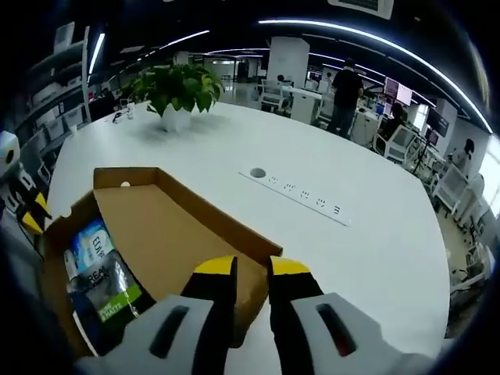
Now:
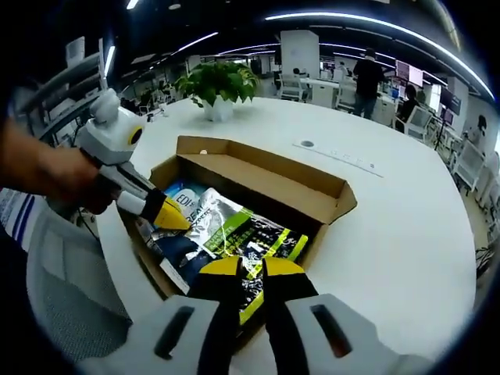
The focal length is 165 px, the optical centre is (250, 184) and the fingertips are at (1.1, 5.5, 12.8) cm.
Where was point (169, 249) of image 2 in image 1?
[76, 305]
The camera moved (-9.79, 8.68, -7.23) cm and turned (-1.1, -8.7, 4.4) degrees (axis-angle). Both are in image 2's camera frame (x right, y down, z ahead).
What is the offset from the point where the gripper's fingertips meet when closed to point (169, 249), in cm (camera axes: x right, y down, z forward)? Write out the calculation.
In image 1: (76, 305)
Lens distortion: too large to triangulate
Depth by eye ≈ 16.7 cm
Right of the camera ≈ -9.6 cm
Down from the camera ≈ 7.7 cm
Offset = (right, down, depth) - fingertips = (-9.6, 7.7, 16.7) - (1.1, 5.5, 12.8) = (-10.7, 2.2, 3.9) cm
Would closing now pinch that exact spot? no
